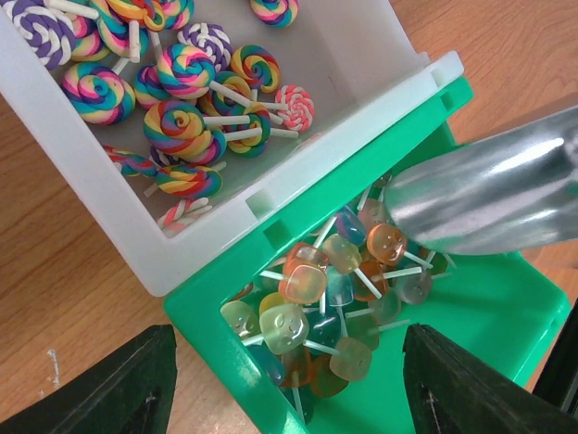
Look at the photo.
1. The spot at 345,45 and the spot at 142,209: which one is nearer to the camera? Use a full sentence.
Checking the spot at 345,45 against the spot at 142,209, the one with less depth is the spot at 142,209.
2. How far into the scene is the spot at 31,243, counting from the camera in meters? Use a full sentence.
The distance between the lens and the spot at 31,243 is 0.138 m.
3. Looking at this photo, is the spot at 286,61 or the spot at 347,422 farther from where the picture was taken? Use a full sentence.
Between the spot at 286,61 and the spot at 347,422, the more distant from the lens is the spot at 286,61.
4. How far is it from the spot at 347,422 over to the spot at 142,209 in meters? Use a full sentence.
The actual distance between the spot at 347,422 and the spot at 142,209 is close to 0.140 m.
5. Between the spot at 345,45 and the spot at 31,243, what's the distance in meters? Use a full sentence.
The 3D distance between the spot at 345,45 and the spot at 31,243 comes to 0.178 m.
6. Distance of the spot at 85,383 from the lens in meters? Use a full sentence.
The spot at 85,383 sits 0.062 m from the camera.
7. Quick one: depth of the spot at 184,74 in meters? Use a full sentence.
The camera's distance to the spot at 184,74 comes out to 0.154 m.
